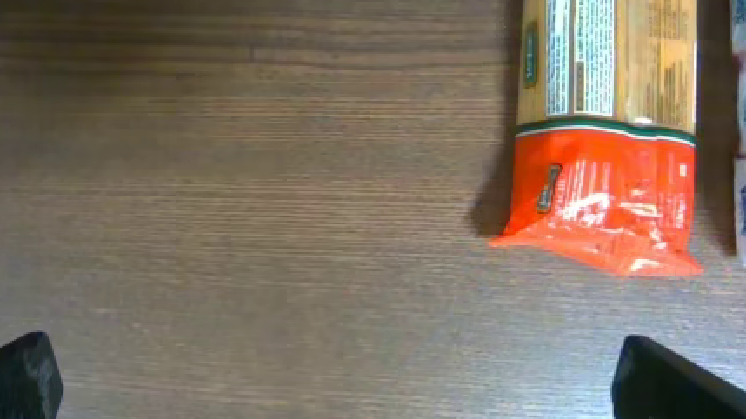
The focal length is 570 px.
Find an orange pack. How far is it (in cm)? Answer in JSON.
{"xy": [604, 176], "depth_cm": 25.8}
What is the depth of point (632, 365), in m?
0.089
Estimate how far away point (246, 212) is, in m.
0.307
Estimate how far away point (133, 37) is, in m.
0.326
